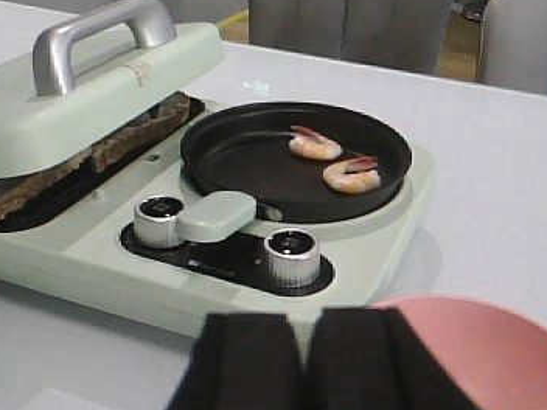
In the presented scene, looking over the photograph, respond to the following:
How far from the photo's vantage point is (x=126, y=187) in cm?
52.0

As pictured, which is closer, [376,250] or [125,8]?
[376,250]

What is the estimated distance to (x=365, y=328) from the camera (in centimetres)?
10.6

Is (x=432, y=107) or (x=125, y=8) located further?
(x=432, y=107)

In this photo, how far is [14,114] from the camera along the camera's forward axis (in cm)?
44.2

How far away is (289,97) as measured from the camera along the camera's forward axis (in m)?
0.839

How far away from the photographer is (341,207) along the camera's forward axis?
1.578ft

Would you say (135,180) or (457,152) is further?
(457,152)

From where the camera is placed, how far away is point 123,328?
482 millimetres

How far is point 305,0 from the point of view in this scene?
1802mm

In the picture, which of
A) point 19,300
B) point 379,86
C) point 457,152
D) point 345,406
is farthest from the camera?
point 379,86

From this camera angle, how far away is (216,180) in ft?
1.636

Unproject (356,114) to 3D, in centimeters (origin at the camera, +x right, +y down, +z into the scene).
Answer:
(6.5, -7.1, 59.4)

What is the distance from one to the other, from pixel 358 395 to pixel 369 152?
0.494 meters

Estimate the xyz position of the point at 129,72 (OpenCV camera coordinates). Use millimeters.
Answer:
(-96, -88, 507)

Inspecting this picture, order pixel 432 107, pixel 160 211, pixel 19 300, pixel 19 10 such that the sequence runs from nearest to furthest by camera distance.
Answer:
1. pixel 160 211
2. pixel 19 300
3. pixel 432 107
4. pixel 19 10

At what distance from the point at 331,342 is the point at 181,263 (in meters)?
0.344

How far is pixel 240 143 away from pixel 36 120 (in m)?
0.189

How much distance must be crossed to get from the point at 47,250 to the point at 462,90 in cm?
57.3

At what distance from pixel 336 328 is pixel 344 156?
18.91 inches

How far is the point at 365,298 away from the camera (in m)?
0.421

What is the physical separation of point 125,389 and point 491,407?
0.652 ft

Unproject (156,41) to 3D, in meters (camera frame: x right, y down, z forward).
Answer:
(-0.085, -0.119, 0.549)
